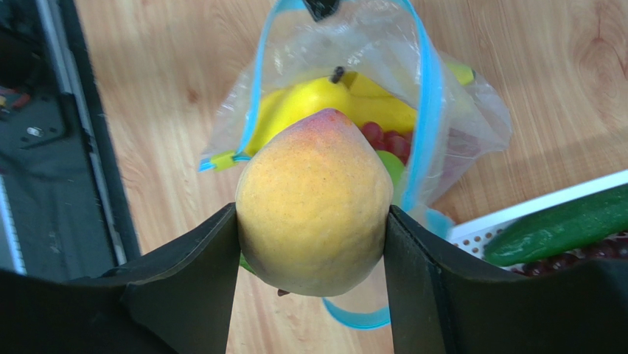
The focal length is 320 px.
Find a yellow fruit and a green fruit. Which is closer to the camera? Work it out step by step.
Yellow fruit: pixel (315, 191), depth ~ 12.0 cm
Green fruit: pixel (574, 224), depth ~ 28.5 cm
Compare the depths: 12.0 < 28.5
Closer to the camera: yellow fruit
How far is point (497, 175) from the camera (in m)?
0.334
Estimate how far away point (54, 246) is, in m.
0.391
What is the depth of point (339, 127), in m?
0.140
